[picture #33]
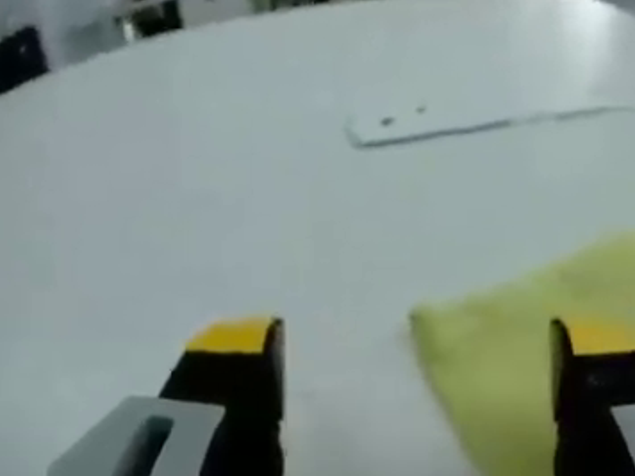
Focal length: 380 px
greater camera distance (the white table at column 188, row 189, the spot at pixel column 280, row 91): the spot at pixel column 280, row 91
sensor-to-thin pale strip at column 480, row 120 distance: 27.9 centimeters
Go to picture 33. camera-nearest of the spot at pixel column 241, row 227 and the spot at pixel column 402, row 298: the spot at pixel column 402, row 298
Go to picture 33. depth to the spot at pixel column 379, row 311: 17.7 centimeters
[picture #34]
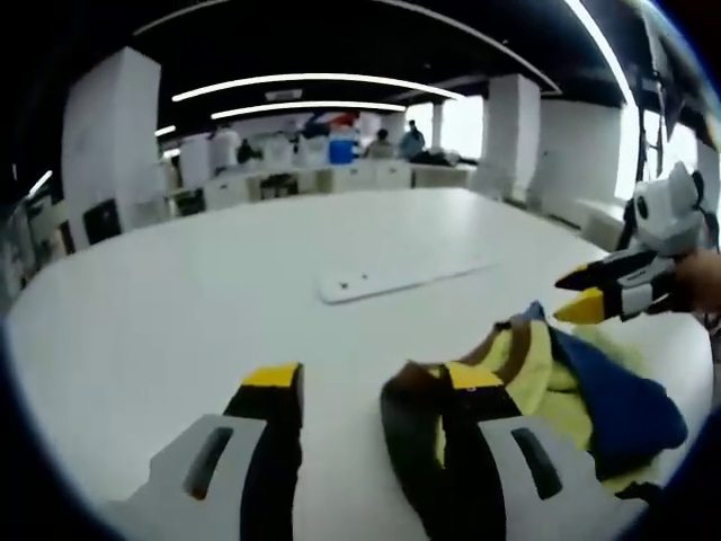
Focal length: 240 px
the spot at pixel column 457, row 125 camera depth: 463.9 centimeters
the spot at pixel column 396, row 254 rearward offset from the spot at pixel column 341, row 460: 27.3 centimeters
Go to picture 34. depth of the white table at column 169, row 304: 24.4 centimeters
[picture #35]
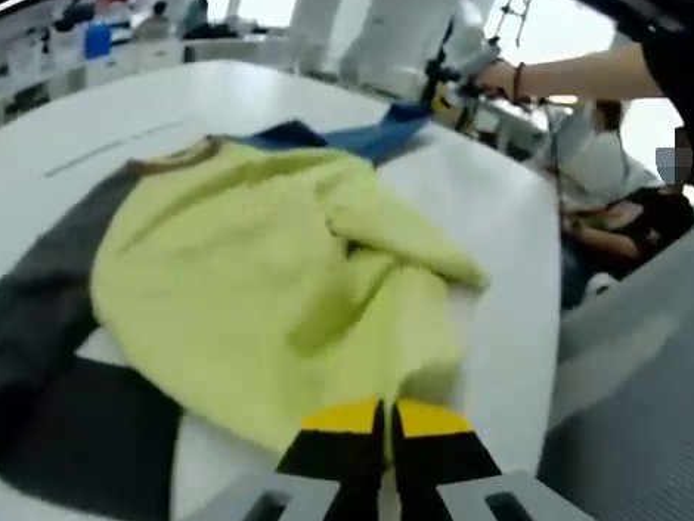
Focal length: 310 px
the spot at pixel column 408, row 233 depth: 25.5 centimeters
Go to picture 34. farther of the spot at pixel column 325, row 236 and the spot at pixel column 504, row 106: the spot at pixel column 504, row 106
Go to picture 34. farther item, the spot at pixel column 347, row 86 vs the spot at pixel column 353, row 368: the spot at pixel column 347, row 86
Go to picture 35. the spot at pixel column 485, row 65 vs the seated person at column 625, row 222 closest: the spot at pixel column 485, row 65
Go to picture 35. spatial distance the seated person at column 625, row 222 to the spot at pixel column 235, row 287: 112.8 centimeters
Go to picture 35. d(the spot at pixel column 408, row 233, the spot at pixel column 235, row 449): 20.2 centimeters
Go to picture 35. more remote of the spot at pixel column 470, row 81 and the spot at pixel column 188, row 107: the spot at pixel column 188, row 107
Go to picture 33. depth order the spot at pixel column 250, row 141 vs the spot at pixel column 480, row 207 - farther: the spot at pixel column 250, row 141
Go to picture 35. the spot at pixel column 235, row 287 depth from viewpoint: 19.4 centimeters
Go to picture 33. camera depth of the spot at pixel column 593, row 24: 47.9 centimeters
